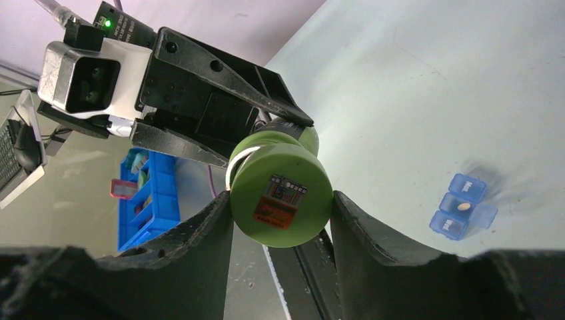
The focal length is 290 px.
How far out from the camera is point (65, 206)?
146.9 cm

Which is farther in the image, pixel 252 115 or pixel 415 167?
pixel 415 167

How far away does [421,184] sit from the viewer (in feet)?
1.44

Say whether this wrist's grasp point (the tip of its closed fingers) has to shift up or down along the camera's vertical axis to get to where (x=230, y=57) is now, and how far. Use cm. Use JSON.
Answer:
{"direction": "up", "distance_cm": 10.0}

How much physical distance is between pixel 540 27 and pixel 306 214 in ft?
1.60

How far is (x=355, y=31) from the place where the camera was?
614 millimetres

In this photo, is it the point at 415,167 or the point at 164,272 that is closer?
the point at 164,272

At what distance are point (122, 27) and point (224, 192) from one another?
0.715 feet

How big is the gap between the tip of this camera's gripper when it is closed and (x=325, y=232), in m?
0.39

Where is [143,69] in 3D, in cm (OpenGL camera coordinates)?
(-11.0, 7.1, -22.1)

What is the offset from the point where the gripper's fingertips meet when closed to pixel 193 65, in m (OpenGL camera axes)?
(-0.066, 0.087, -0.058)

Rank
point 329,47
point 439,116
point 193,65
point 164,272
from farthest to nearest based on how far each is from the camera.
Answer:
point 329,47 → point 439,116 → point 193,65 → point 164,272

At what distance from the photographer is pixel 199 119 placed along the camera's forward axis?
0.25 metres

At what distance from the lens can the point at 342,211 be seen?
0.361 feet

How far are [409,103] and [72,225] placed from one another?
1723mm

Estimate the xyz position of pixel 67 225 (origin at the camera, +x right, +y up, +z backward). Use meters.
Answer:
(-1.130, -0.331, -1.475)

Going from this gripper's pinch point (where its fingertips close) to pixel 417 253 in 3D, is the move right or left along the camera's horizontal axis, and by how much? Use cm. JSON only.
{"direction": "right", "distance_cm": 3.2}

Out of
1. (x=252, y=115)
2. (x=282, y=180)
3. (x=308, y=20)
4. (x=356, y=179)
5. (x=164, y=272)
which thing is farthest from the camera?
(x=308, y=20)

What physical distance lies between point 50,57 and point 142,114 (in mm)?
68

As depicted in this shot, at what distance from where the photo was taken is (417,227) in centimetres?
42.3

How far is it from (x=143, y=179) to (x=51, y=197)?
0.90 meters

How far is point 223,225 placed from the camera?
0.10m

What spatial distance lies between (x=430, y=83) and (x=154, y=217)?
27.91 inches

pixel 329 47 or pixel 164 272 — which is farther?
pixel 329 47

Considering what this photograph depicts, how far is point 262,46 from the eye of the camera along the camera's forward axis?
0.79 meters

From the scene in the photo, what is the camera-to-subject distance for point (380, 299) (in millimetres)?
66

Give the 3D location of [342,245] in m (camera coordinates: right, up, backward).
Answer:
(0.022, -0.031, -0.107)
